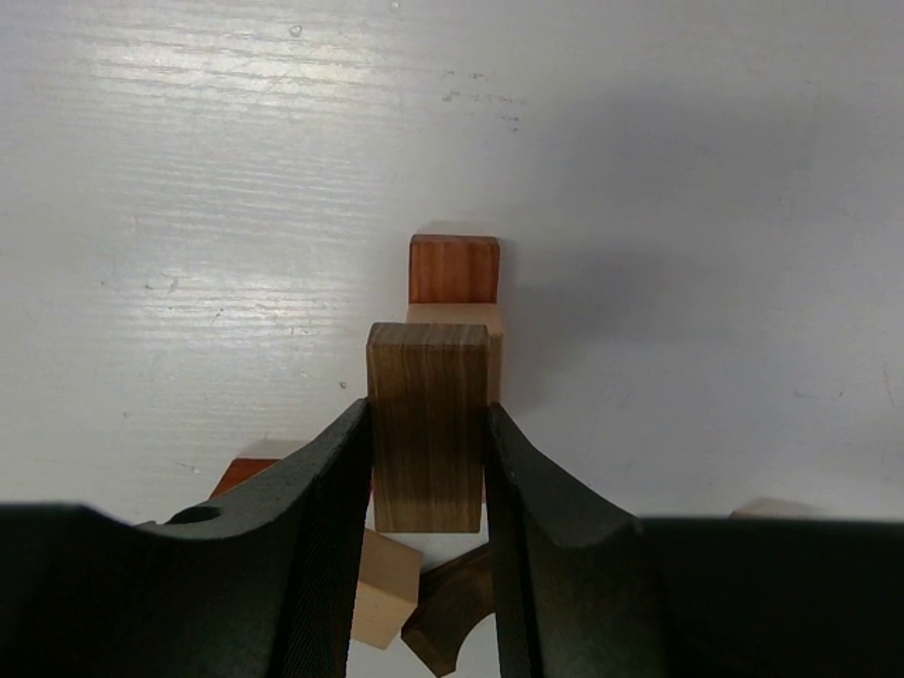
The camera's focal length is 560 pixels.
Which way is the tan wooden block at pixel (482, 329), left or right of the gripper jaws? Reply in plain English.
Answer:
right
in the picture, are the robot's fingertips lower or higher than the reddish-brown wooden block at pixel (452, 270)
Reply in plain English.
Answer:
In the picture, the robot's fingertips appear lower than the reddish-brown wooden block at pixel (452, 270).
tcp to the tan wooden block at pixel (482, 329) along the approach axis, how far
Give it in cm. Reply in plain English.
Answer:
The tan wooden block at pixel (482, 329) is 0.9cm ahead.
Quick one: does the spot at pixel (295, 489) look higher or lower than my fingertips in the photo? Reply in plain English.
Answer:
The spot at pixel (295, 489) is lower in the photo.
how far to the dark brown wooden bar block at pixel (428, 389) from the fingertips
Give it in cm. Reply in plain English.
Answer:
1.5cm.
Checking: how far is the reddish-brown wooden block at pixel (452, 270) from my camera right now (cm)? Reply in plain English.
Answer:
The depth is 18.2cm.
